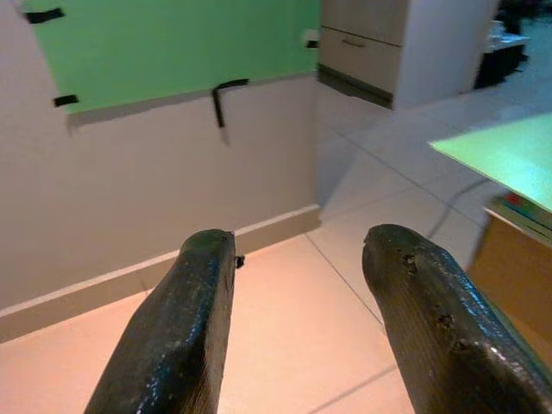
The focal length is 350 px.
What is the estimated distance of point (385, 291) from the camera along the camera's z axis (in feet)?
0.284

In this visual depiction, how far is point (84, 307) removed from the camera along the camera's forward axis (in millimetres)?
977

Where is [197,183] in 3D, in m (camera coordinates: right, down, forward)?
(-0.214, -0.054, 0.943)

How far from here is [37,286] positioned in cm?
90.8

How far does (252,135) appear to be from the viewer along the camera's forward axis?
93.8 cm

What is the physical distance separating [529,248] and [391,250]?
47.0 centimetres

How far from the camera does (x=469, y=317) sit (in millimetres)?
60

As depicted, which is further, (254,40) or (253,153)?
(253,153)

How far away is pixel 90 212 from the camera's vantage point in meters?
0.866

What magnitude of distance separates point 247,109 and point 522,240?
0.657m

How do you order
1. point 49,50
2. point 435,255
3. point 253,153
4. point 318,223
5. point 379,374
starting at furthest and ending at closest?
1. point 318,223
2. point 253,153
3. point 379,374
4. point 49,50
5. point 435,255

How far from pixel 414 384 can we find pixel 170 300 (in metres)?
0.053

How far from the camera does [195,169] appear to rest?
3.023 feet

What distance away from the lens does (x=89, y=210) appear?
2.825 feet

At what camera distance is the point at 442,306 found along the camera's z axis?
6.4 centimetres

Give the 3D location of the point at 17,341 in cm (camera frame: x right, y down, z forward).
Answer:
(-68.9, 36.9, 93.3)

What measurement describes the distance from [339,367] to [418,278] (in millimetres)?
839

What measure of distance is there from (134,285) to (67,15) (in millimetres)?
687

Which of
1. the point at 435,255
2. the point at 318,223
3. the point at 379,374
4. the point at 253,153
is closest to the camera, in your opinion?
the point at 435,255

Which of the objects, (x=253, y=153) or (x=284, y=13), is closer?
(x=284, y=13)

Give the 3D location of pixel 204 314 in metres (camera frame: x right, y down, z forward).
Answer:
(-0.013, 0.019, 0.061)

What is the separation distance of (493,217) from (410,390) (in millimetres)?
474

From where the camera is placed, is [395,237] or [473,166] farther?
[473,166]
